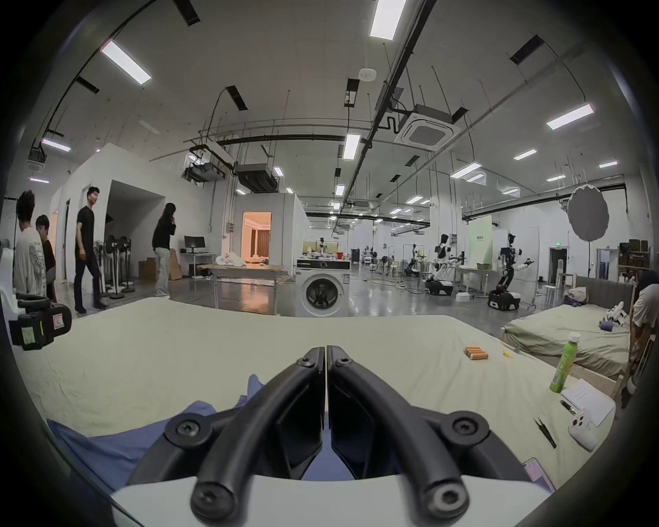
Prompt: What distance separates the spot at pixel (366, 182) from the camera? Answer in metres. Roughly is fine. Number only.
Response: 8.6

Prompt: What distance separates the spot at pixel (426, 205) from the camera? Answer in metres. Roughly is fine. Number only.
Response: 7.9

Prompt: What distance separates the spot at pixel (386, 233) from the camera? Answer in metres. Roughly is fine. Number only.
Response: 7.9

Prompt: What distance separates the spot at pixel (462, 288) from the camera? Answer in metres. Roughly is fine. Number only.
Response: 5.2

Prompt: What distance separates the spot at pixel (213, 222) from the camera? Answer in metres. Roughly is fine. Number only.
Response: 5.9

